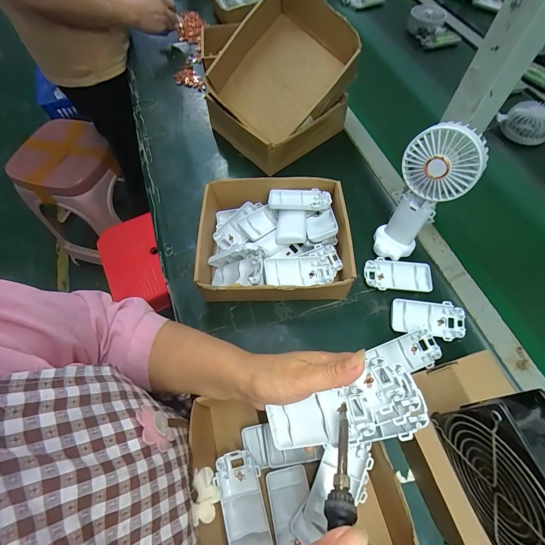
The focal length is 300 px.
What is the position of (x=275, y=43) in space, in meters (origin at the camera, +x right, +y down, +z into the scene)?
(0.006, -0.431, 0.561)

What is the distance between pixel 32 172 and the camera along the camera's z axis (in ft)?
3.400

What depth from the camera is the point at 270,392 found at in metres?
0.263

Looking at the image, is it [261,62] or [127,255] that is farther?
[127,255]

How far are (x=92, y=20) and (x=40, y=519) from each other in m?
0.863

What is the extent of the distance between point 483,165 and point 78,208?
1.103m

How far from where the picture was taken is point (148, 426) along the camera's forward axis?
0.234 m

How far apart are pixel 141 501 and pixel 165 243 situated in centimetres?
36.7

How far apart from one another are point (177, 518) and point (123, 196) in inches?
59.71

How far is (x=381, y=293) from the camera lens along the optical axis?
0.442 meters

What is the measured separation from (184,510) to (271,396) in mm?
106

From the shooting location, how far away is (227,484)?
329mm

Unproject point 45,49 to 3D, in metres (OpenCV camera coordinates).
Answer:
(-0.512, -0.503, 0.675)

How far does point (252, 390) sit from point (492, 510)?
231mm

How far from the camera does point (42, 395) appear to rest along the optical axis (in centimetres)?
18.9

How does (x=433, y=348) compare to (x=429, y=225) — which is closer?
(x=433, y=348)

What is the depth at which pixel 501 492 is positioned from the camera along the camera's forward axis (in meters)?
0.241

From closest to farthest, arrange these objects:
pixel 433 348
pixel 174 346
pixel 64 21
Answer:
pixel 174 346
pixel 433 348
pixel 64 21

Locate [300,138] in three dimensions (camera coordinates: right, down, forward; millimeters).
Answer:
(49, -234, 521)

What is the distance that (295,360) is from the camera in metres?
0.272

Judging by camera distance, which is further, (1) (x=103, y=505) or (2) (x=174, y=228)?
(2) (x=174, y=228)

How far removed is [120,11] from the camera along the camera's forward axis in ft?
2.168

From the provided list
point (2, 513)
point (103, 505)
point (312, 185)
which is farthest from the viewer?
point (312, 185)
